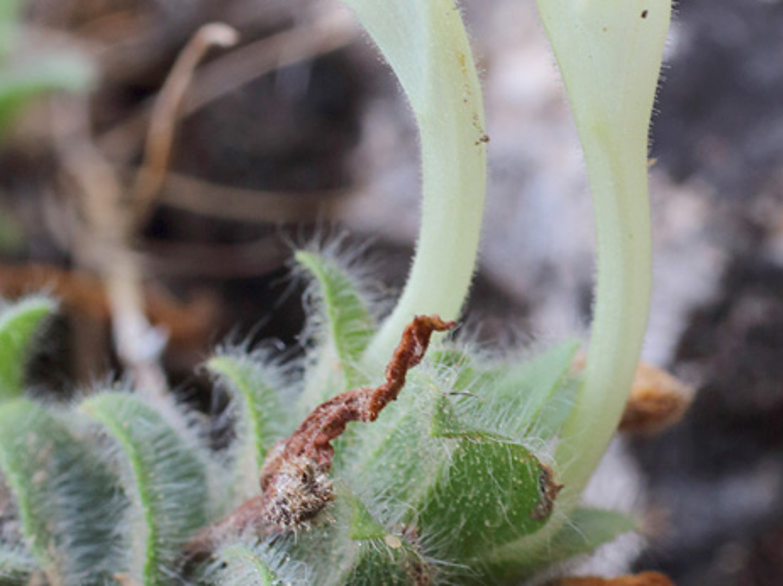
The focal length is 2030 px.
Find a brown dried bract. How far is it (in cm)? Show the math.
Position in the image: (316, 451)
Endpoints: (207, 556), (438, 315)
Size in pixels = √((438 − 207)² + (556 − 315)²) = 334 px
Physical size ≈ 1.4 cm
Depth = focal length × physical size ÷ size in pixels = 2030 × 1.4 ÷ 334 = 8.5 cm
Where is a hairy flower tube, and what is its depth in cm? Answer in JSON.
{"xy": [621, 24], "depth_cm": 8.3}
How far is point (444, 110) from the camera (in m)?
0.087
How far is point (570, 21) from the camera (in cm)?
8.4
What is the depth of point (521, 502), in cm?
8.3
